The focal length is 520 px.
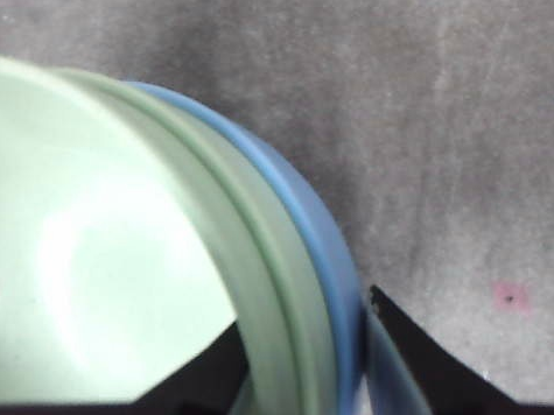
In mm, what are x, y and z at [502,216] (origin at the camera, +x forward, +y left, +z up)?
(155, -69, -3)

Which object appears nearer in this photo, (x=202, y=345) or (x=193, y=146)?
(x=193, y=146)

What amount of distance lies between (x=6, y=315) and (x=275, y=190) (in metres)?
0.10

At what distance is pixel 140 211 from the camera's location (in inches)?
6.12

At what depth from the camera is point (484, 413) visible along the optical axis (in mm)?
60

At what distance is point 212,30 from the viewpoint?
19.0 cm

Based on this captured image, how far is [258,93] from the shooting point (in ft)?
0.61

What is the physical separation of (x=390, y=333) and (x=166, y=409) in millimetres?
56

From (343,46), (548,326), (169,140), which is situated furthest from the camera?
(343,46)

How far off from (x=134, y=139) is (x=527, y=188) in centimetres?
11.6

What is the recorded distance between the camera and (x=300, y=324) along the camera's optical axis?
95 millimetres

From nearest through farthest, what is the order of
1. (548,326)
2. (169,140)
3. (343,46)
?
1. (169,140)
2. (548,326)
3. (343,46)

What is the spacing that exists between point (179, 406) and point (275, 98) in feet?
0.44

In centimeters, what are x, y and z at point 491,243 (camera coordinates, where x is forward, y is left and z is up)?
(15.7, -6.6, -1.1)

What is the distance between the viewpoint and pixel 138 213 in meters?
0.16

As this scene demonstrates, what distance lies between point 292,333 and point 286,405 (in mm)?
12

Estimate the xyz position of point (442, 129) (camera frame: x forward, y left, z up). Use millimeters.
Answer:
(161, -52, 24)

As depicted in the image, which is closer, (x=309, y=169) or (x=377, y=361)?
(x=377, y=361)

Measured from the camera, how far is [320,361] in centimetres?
9.7

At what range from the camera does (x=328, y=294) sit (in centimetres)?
10.8

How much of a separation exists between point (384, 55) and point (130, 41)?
3.86 inches

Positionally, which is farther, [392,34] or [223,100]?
[223,100]

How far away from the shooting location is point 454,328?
0.16 meters
